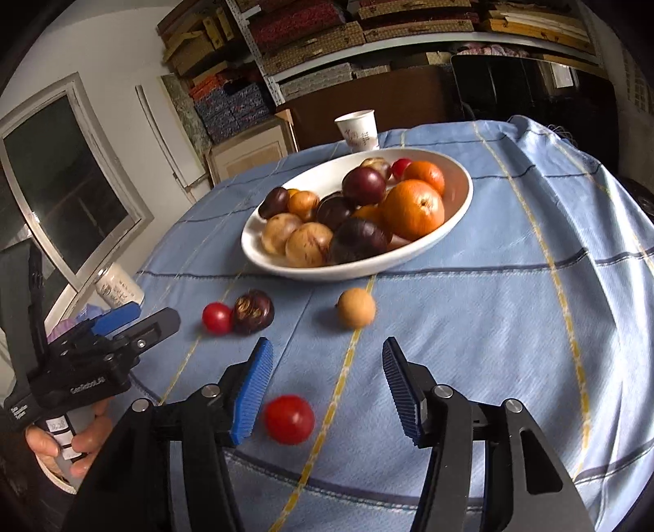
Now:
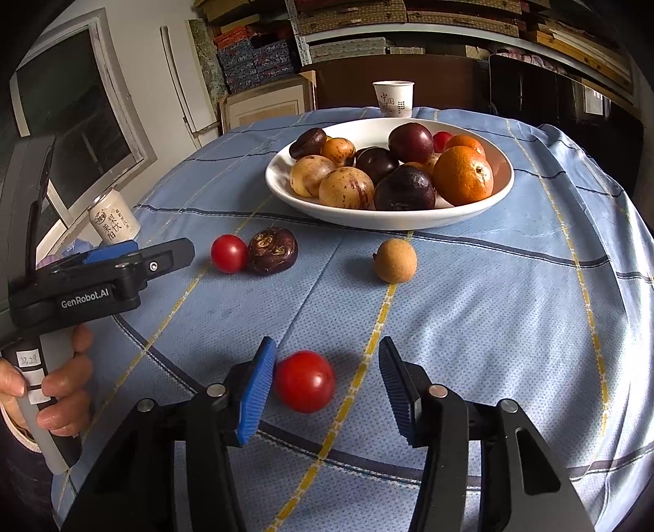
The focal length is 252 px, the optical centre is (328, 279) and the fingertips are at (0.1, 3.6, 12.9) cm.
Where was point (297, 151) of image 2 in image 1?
[266, 211]
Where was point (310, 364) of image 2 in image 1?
[290, 405]
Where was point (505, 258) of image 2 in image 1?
[469, 281]
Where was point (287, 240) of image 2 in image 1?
[262, 302]
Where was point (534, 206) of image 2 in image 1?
[502, 213]
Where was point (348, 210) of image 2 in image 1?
[306, 270]
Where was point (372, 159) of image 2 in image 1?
[330, 211]
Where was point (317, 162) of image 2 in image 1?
[281, 222]
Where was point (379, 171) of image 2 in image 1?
[337, 220]
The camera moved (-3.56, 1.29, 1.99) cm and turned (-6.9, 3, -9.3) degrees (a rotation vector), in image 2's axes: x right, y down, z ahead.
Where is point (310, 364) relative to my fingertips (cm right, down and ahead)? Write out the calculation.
Same point in image 1: (290, 405)
Lens distortion: too large to triangulate
Depth by eye ≈ 10.9 cm
Right of the camera ≈ -0.8 cm
Down from the camera ≈ 3.9 cm
From the fingertips = (right, down, depth) - fingertips = (-0.8, 3.9, 10.9) - (0.1, 3.6, 12.9) = (-0.9, 0.3, -2.0) cm
If I closed now, would that point be between the fingertips? yes
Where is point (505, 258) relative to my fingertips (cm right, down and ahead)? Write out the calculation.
Same point in image 1: (469, 281)
Lens distortion: too large to triangulate
Depth by eye ≈ 15.6 cm
Right of the camera ≈ 13.3 cm
Down from the camera ≈ -1.5 cm
From the fingertips = (right, down, depth) - fingertips = (13.3, -1.5, 15.6) - (0.1, 3.6, 12.9) = (13.2, -5.1, 2.7) cm
If I closed now, would that point be between the fingertips? no
